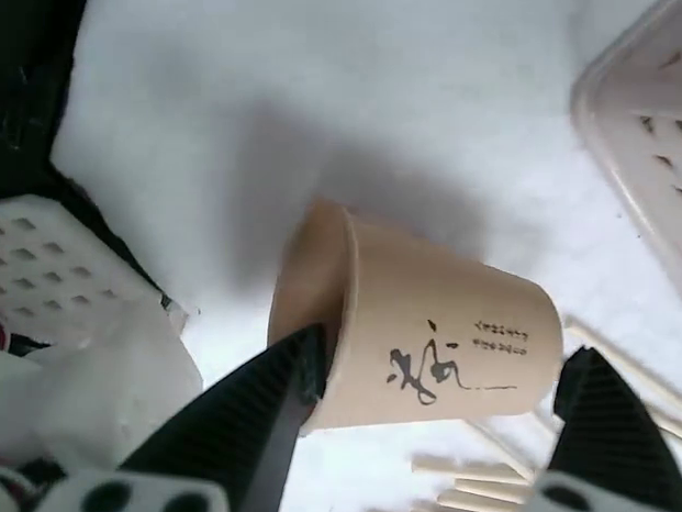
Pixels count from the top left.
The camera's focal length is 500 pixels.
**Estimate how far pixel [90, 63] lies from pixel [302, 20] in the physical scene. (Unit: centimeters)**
7.0 centimeters.

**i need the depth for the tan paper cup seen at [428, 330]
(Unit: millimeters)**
134 millimeters.

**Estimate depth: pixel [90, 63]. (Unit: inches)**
6.0 inches.

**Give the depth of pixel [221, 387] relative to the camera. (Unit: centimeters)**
10.4 centimeters.

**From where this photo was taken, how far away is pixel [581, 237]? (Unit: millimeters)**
212 millimeters.

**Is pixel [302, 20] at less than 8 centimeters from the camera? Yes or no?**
No.

